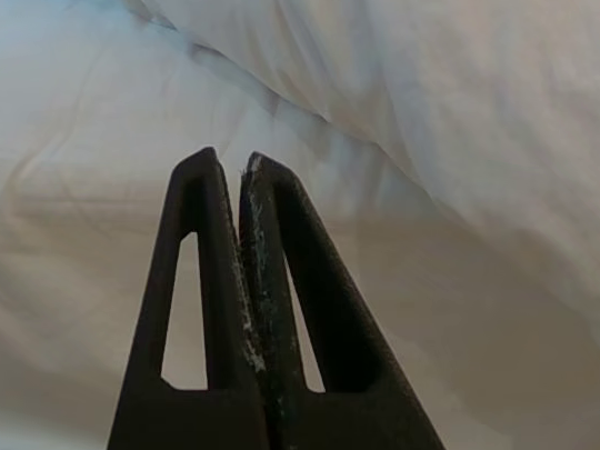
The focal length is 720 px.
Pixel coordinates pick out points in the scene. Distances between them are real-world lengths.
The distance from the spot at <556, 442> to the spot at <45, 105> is 344 mm.
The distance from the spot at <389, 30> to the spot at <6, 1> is 272 mm.
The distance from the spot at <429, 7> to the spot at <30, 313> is 259 mm.
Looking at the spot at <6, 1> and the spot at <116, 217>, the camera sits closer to the spot at <116, 217>.
